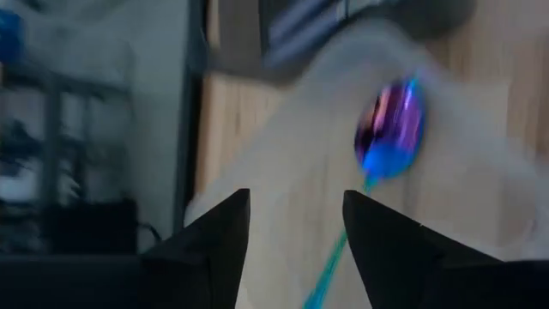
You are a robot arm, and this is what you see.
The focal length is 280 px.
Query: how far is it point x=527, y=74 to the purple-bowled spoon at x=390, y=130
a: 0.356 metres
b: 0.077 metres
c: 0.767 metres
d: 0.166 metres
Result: b
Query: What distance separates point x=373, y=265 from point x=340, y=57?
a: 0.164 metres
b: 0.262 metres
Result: a
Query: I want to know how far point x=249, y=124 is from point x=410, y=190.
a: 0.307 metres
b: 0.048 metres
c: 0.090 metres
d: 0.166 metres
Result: d
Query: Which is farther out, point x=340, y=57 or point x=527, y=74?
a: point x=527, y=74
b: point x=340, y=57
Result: b
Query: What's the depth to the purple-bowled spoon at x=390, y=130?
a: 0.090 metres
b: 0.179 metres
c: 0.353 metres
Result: b
